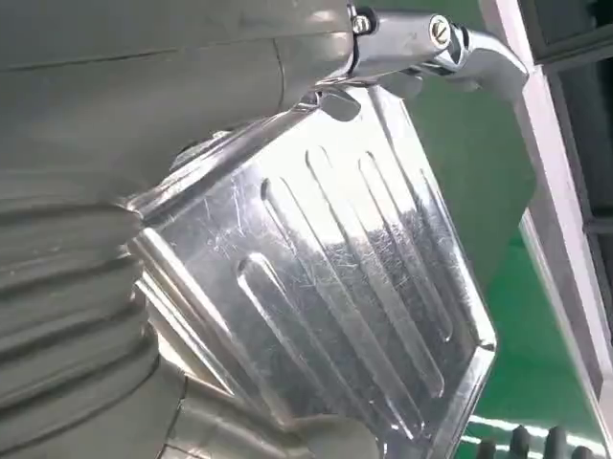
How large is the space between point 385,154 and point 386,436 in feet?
0.711

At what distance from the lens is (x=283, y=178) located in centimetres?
25.4

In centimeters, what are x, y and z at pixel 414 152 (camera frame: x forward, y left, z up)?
(32.7, -8.8, 6.3)

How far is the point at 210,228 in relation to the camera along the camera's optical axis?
0.720 ft

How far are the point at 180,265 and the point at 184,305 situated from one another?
20 mm

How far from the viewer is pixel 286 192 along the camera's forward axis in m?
0.256

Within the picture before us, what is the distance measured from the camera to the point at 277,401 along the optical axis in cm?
24.3

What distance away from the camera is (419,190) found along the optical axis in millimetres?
333

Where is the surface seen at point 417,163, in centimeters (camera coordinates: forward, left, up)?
(32.9, -9.1, 5.5)

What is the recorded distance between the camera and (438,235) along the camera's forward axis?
348mm

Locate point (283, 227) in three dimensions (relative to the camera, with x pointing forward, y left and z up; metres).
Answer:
(0.253, 0.013, 0.001)

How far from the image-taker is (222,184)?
0.740ft

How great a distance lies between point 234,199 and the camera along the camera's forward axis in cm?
23.1

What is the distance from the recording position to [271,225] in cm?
24.8
